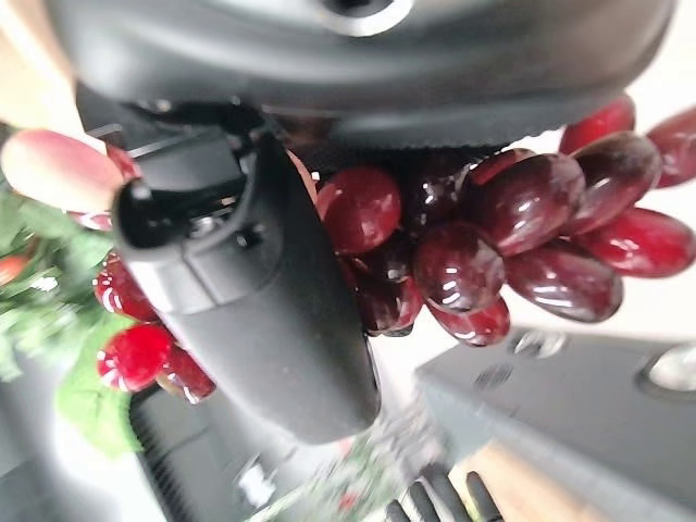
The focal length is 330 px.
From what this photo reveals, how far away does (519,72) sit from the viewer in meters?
0.04

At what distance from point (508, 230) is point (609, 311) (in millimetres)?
47

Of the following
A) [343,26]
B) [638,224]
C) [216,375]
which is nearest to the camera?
[343,26]

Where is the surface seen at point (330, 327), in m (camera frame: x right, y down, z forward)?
(-0.003, 0.013, 0.077)

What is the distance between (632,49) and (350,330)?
0.241 ft

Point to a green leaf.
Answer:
(91, 407)

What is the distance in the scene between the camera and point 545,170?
8.3cm

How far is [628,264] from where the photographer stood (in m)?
0.10

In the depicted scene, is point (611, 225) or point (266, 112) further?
point (611, 225)

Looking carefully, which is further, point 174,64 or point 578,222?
point 578,222

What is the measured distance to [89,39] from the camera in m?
0.04

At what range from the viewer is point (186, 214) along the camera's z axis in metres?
0.06

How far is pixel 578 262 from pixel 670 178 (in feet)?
0.15

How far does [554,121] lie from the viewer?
0.06m

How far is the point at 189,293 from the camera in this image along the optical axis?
55mm

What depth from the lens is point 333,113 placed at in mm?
51

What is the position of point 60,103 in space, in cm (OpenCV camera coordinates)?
(-10.8, -6.5, 12.3)
